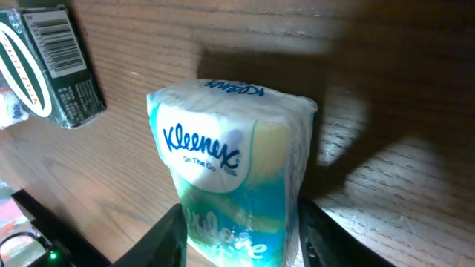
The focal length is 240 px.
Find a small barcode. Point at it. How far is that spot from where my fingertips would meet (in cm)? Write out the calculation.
Where the fingertips would meet: at (234, 220), depth ≈ 9.5 cm
Small barcode: at (52, 30), depth ≈ 11.9 cm
Ahead = object depth - fingertip depth = 11.9 - 9.5 = 2.4 cm
Right of the fingertips ≈ -9.1 cm
Down from the fingertips ≈ -8.6 cm
Straight-line distance = √(ahead² + right² + down²) = √(2.4² + (-9.1)² + (-8.6)²) = 12.7 cm
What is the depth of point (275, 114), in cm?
6.4
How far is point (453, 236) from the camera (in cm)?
7.3
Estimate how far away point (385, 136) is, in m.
0.070
